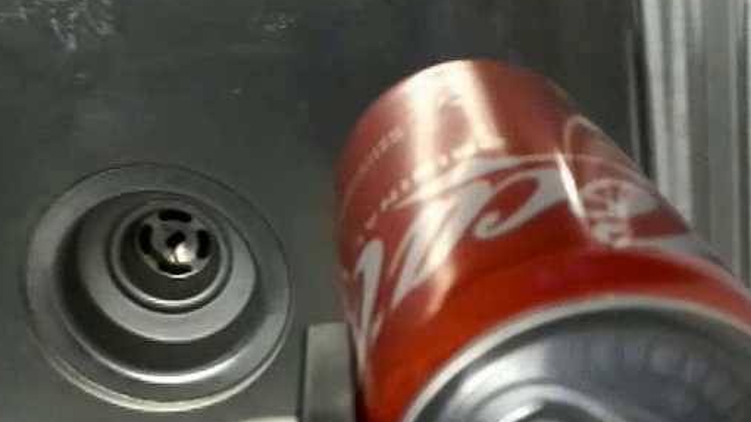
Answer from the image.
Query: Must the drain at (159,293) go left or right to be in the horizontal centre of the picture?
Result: Right
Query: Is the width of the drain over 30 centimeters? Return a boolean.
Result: False
